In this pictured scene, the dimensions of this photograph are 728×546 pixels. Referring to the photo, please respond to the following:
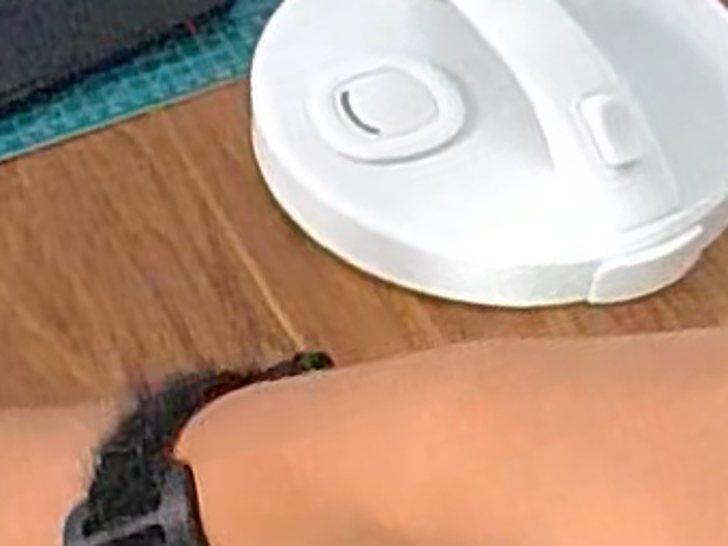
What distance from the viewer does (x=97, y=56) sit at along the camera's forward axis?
0.599 meters

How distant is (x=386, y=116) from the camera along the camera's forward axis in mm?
525

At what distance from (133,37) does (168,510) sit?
0.396 metres

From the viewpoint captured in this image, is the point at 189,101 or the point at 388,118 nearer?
the point at 388,118

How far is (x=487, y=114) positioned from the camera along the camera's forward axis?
515 millimetres

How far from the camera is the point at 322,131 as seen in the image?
0.525m

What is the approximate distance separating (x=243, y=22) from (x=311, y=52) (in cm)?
7.9

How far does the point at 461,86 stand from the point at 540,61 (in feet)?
0.118

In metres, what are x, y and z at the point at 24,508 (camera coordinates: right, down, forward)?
(-0.066, 0.046, 0.264)

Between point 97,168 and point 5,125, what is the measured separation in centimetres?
4.9

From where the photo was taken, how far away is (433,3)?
0.556 m

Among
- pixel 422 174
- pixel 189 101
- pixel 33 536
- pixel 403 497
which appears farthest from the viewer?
pixel 189 101

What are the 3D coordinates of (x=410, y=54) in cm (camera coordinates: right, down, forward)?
(1.8, -8.6, 54.2)

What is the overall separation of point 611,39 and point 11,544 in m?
0.380

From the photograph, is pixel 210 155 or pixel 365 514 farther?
pixel 210 155

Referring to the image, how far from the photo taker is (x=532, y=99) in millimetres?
502

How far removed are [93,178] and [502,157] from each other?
168 millimetres

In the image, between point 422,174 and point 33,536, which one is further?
point 422,174

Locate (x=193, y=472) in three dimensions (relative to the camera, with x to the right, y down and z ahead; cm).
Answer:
(-3.1, 3.6, 24.4)

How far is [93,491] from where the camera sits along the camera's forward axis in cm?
25.4

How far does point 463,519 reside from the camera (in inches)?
7.76

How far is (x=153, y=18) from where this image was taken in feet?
2.014

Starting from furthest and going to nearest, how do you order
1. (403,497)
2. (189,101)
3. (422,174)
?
(189,101) > (422,174) > (403,497)
